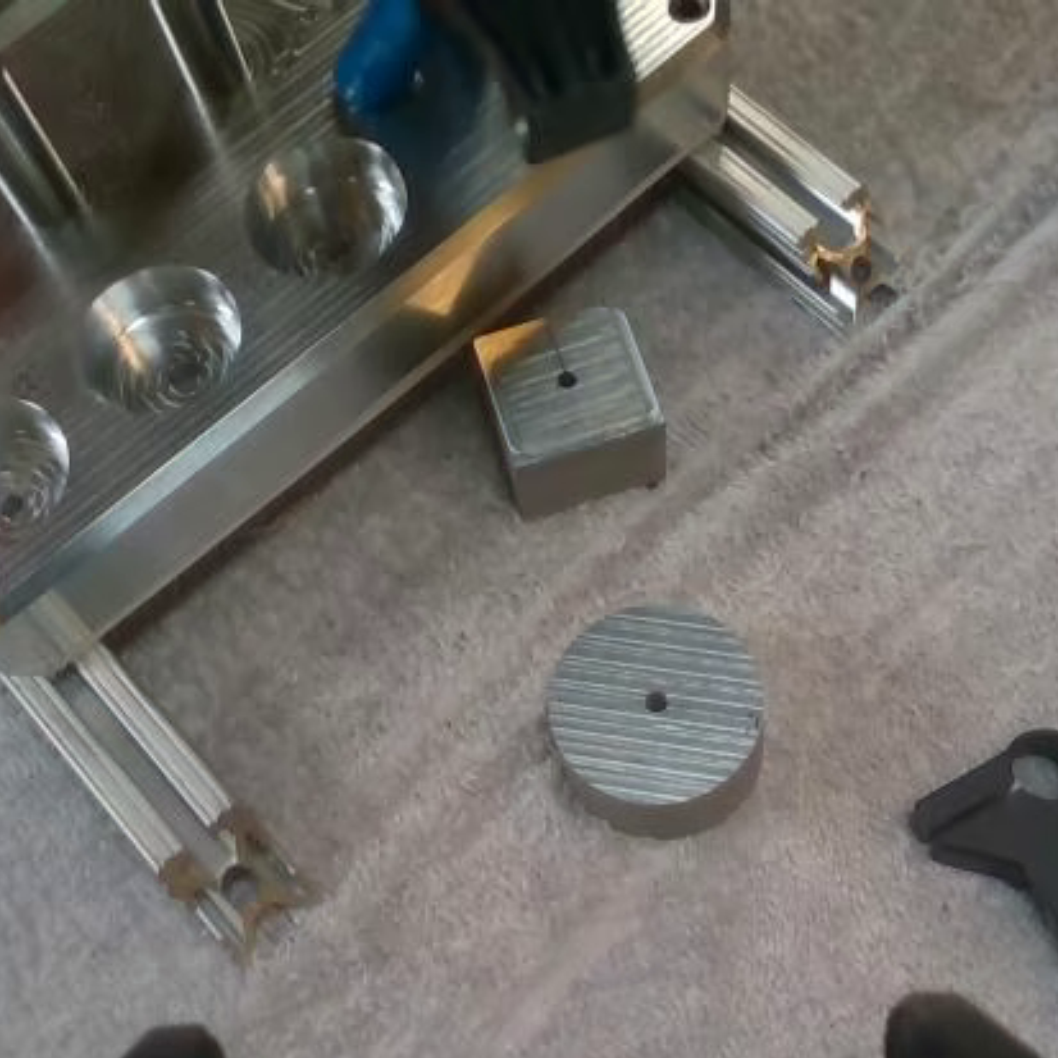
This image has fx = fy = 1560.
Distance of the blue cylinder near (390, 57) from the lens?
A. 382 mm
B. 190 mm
A.
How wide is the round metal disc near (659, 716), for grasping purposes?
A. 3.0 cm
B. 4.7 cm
B.
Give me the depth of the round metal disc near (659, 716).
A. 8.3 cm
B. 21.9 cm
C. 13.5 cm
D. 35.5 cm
D.
